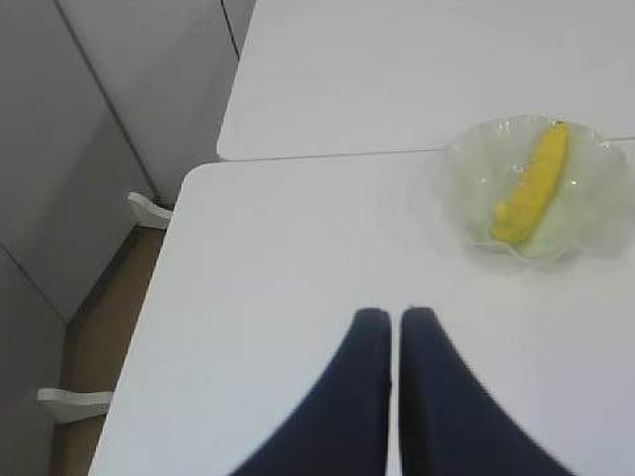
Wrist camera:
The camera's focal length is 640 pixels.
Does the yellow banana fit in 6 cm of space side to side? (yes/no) Yes
